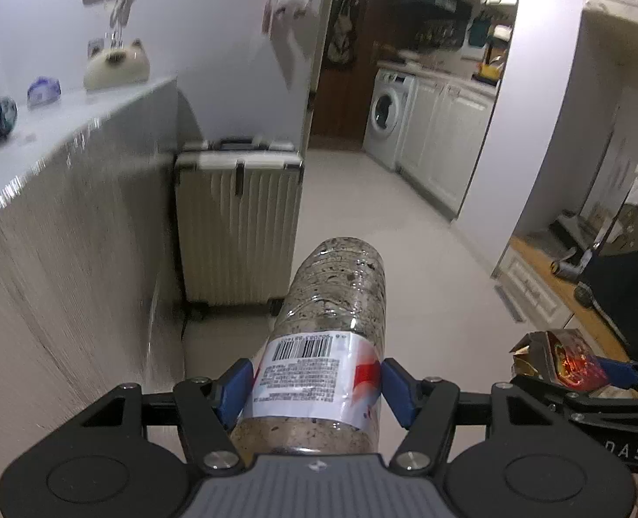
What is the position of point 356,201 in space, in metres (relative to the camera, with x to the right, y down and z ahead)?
(0.228, -0.355, 1.989)

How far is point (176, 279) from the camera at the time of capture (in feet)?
2.952

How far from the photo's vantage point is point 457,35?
6.950ft

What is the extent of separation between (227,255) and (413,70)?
2117mm

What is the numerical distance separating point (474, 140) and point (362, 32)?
1.774m

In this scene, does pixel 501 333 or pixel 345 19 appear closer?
pixel 501 333

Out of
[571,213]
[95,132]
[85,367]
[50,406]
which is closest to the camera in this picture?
[50,406]

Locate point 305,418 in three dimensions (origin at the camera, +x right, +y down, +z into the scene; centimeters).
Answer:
(-0.5, 5.5, 10.4)

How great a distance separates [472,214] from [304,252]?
99.0 centimetres

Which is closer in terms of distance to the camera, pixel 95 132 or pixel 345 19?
pixel 95 132

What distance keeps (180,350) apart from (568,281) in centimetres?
155.2

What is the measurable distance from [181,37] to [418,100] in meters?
1.854

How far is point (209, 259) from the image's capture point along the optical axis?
3.014 feet

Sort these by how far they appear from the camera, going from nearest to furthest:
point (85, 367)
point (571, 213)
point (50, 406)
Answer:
point (50, 406)
point (85, 367)
point (571, 213)

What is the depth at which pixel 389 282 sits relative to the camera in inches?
53.66

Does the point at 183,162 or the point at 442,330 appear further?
the point at 442,330

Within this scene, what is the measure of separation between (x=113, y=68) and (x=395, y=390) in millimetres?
841

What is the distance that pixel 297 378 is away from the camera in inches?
4.65

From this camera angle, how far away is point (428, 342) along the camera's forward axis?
1.107 m

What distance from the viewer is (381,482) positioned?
0.050 metres

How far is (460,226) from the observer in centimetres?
179.7

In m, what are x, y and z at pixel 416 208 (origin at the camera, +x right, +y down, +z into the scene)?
(0.639, -0.341, 2.071)

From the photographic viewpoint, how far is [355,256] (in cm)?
19.7
